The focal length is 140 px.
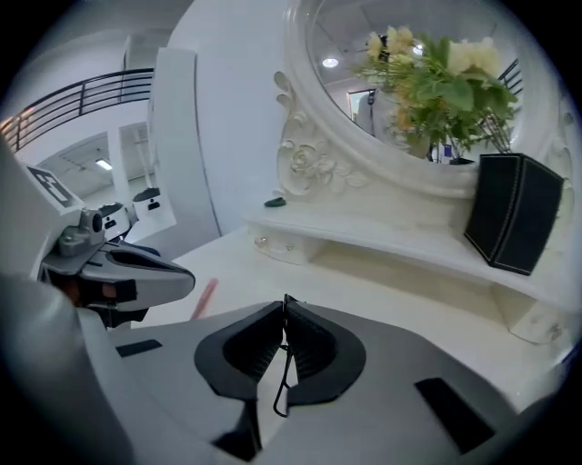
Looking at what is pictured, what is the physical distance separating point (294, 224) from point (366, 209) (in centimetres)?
14.5

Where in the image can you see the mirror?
[349, 44]

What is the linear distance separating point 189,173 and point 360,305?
0.951 metres

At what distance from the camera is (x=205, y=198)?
77.0cm

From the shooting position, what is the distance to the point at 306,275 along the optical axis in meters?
0.234

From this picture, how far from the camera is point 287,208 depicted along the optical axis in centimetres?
30.4

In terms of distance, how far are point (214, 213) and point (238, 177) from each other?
1.385ft

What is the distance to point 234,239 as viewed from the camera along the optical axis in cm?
39.8

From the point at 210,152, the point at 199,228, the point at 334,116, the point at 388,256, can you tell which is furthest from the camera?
the point at 199,228

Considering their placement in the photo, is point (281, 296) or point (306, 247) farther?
point (306, 247)

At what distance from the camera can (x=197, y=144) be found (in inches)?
25.36

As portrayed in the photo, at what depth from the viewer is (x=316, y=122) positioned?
0.217 metres

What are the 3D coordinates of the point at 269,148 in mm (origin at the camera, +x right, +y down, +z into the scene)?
(-57, -264, 381)

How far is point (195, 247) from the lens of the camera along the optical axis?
787 mm

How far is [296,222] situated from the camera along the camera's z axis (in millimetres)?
224

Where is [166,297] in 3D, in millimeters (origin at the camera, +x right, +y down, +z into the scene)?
(-106, 56, 90)

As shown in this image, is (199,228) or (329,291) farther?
(199,228)

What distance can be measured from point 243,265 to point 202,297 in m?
0.102
